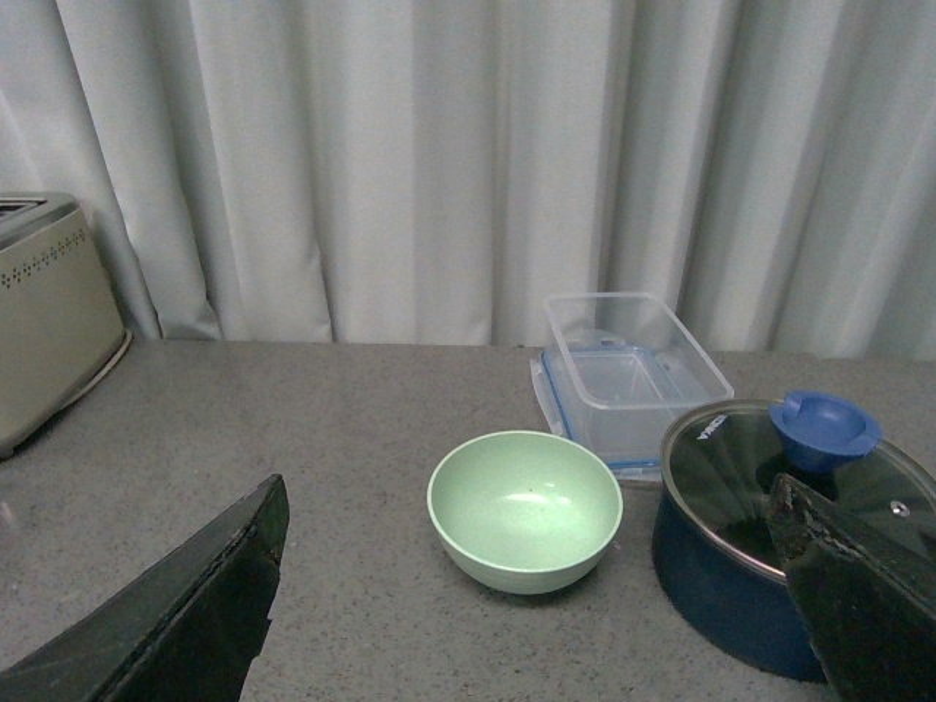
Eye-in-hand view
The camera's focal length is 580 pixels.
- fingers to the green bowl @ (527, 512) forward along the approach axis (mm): 257
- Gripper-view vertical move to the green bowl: down
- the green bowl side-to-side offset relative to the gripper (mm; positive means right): 36
